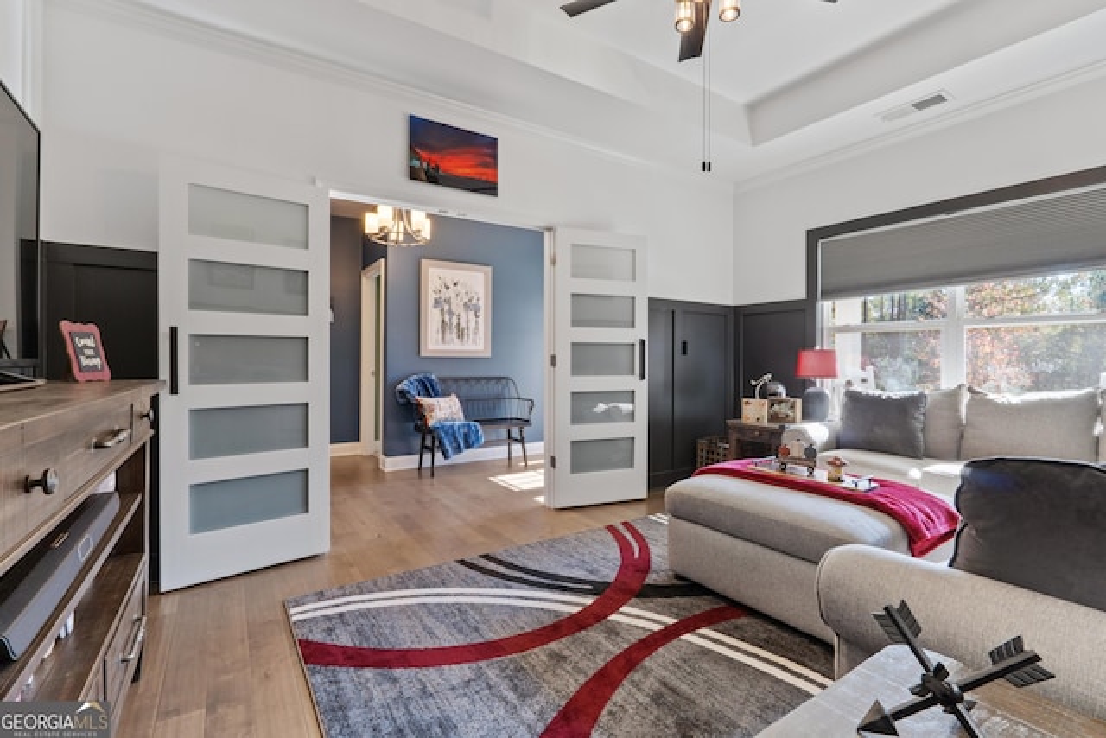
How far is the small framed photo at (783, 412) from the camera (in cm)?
416.0
